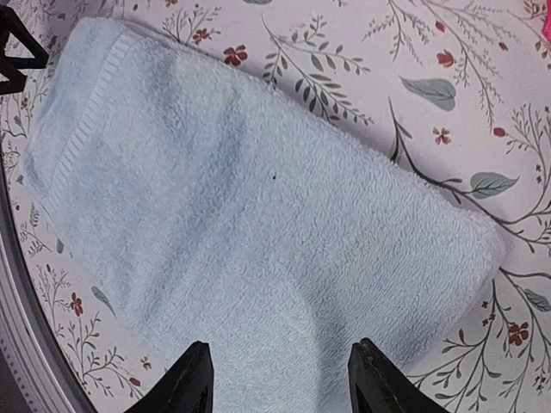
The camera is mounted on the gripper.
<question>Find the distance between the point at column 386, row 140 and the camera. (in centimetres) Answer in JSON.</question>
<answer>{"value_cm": 14.5}</answer>
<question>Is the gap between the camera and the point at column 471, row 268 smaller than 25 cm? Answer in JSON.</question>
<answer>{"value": true}</answer>
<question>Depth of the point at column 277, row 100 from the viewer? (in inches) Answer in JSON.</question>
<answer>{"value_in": 5.4}</answer>
